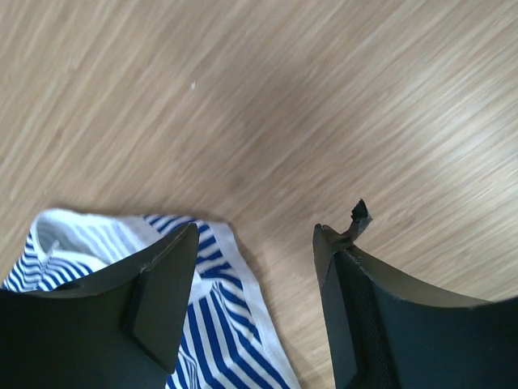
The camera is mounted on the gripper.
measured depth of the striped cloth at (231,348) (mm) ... 218
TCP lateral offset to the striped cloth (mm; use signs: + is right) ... -17
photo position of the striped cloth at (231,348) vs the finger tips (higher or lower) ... lower
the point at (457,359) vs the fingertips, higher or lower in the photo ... lower
